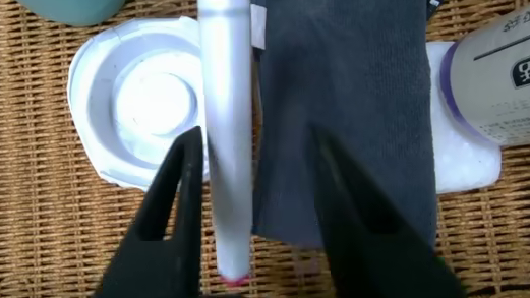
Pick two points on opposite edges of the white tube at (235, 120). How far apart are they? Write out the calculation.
Actual size: about 1.5 cm
Edge pixels: (207, 122), (252, 120)
Size in pixels = sqrt((252 - 207)^2 + (122 - 120)^2) = 45 px
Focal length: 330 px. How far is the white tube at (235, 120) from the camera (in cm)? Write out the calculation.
Depth = focal length * actual size / size in pixels = 330 * 1.5 / 45 = 11.0 cm
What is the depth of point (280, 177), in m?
0.157
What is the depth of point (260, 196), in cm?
15.9
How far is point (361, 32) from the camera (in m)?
0.164
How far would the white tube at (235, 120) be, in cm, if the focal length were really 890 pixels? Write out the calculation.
Depth = focal length * actual size / size in pixels = 890 * 1.5 / 45 = 29.7 cm
